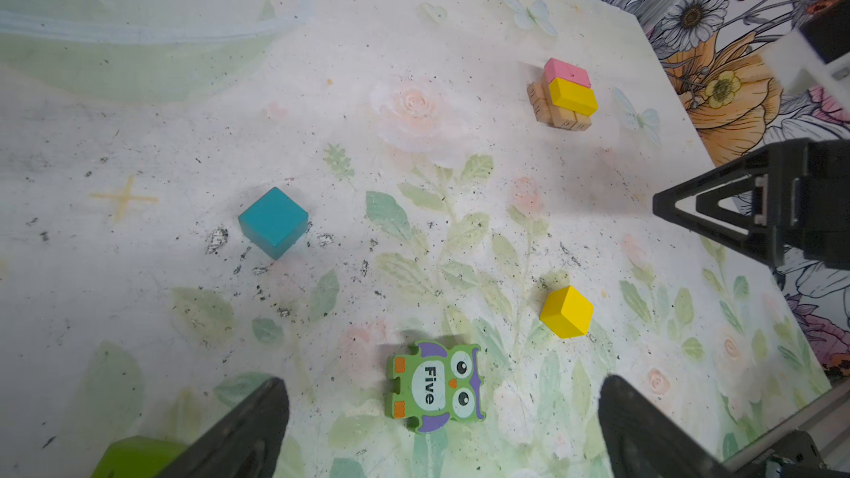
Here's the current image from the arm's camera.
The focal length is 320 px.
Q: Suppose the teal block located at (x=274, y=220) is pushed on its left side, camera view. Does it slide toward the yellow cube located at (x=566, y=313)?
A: Yes
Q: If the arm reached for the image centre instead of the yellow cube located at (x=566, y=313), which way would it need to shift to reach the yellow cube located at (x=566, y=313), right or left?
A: Right
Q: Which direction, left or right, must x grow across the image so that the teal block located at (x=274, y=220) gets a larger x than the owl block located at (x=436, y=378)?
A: Left
